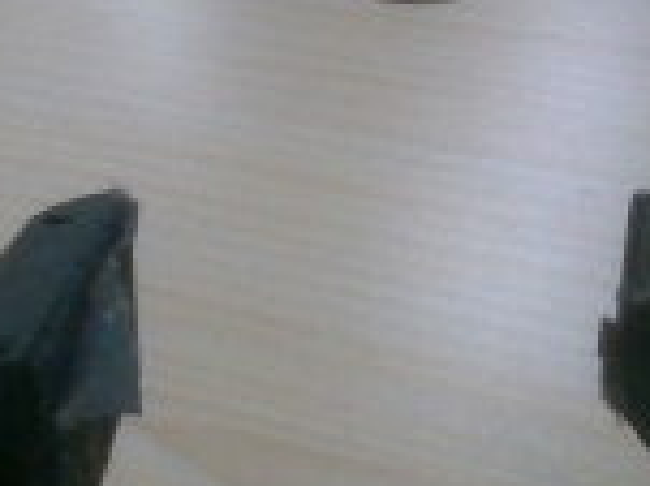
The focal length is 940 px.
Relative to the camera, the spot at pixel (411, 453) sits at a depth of 0.176 meters.
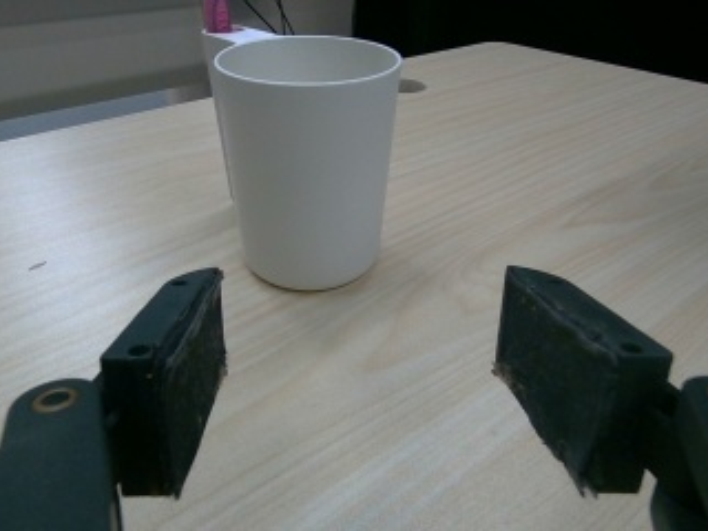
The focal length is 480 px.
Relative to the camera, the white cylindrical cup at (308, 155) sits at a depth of 0.180 meters.
